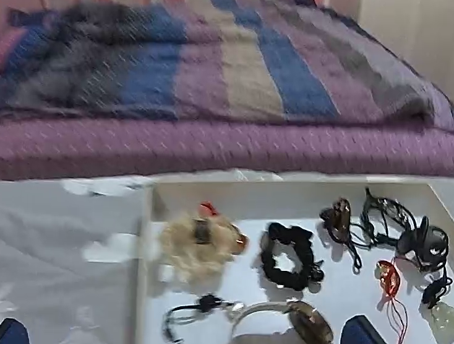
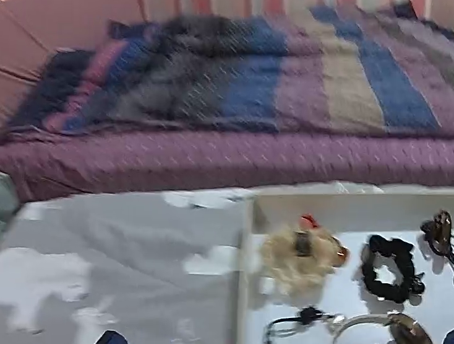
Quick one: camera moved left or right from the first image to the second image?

Left

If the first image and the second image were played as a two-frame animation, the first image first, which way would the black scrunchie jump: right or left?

Right

